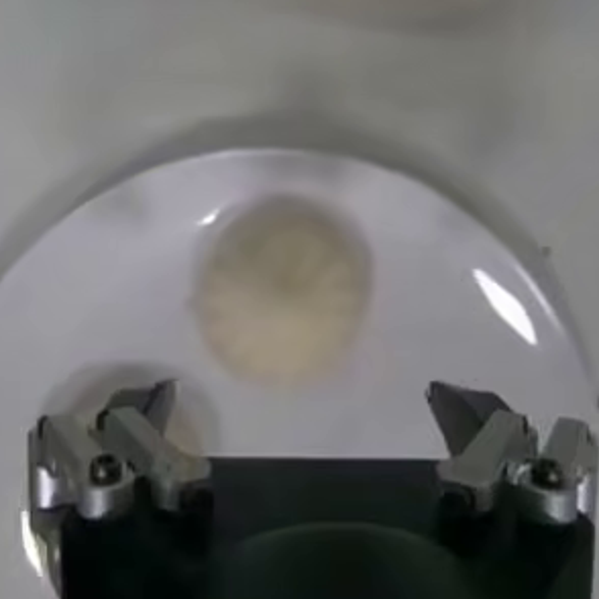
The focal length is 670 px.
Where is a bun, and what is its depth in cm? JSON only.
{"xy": [282, 292], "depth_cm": 31.3}
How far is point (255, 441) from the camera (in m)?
0.310
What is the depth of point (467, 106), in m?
0.333
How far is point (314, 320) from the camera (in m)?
0.314
